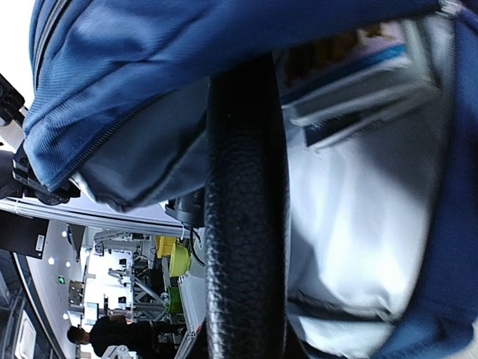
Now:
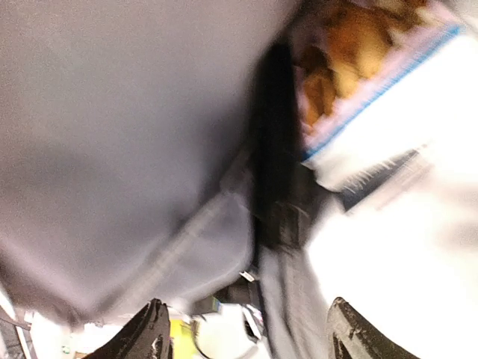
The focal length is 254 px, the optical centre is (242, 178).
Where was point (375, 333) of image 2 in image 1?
on the gripper
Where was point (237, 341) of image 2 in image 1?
hidden
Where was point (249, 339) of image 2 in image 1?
hidden
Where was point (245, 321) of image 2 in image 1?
hidden
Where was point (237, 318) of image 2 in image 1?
hidden
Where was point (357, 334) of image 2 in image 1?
on the gripper
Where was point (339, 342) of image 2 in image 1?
on the gripper
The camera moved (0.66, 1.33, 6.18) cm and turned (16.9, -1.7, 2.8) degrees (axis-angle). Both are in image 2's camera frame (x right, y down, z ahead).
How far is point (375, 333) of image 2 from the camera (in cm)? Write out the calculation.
Same point in image 1: it moves with the camera, so can't triangulate
Estimated depth ≈ 6.0 cm
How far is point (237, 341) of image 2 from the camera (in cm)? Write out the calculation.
Same point in image 1: hidden, so can't triangulate
Estimated depth ≈ 37.8 cm
